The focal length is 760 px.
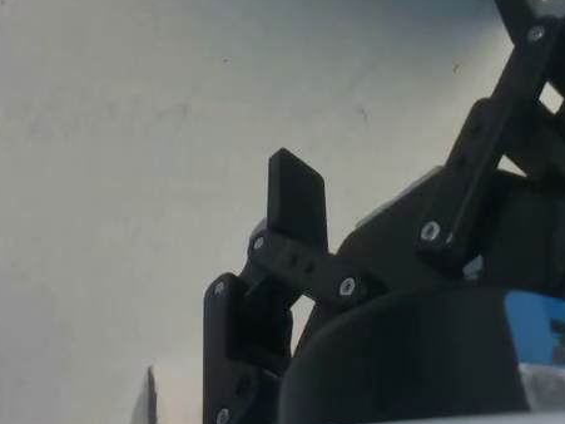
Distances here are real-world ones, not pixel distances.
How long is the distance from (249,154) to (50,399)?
25.3 centimetres

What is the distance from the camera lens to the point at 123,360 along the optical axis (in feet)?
2.00

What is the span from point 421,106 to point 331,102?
7.0cm

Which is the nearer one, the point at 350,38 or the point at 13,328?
the point at 350,38

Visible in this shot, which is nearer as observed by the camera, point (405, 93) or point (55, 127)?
point (55, 127)

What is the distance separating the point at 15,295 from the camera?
1.870 feet

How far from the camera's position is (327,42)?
1.751 ft

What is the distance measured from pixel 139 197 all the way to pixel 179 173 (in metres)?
0.03

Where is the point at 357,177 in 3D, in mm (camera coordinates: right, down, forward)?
(58, -27, 584)

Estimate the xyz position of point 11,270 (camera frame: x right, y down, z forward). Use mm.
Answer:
(-196, 42, 561)

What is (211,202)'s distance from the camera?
0.57m

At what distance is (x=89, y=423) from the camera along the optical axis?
2.065ft

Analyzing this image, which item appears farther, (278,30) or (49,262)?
(49,262)

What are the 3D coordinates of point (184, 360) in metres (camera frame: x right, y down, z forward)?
(-0.079, 0.120, 0.623)

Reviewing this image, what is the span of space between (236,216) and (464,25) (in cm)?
21.8

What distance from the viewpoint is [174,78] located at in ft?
1.72

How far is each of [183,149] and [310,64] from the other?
10.9cm

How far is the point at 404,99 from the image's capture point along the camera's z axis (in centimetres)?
56.3

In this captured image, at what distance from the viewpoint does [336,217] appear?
59.4 centimetres

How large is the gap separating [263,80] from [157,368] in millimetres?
249

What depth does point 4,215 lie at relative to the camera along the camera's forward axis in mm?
542
